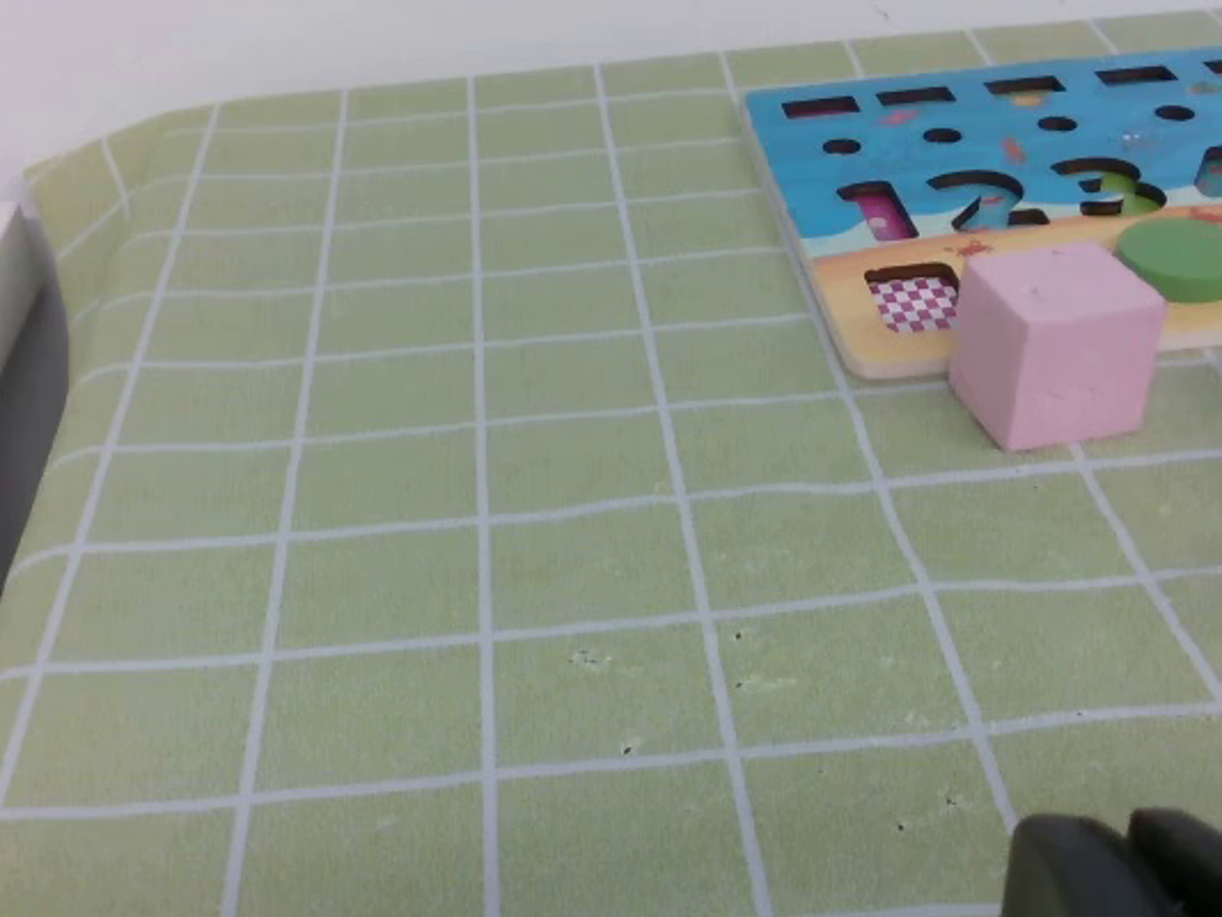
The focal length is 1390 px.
Exceeds 1 inch in width: the pink cube at (1058, 331)? Yes or no?
Answer: yes
Which has the lower depth value, the board at (899, 177) or the pink cube at (1058, 331)?
Answer: The pink cube, it seems.
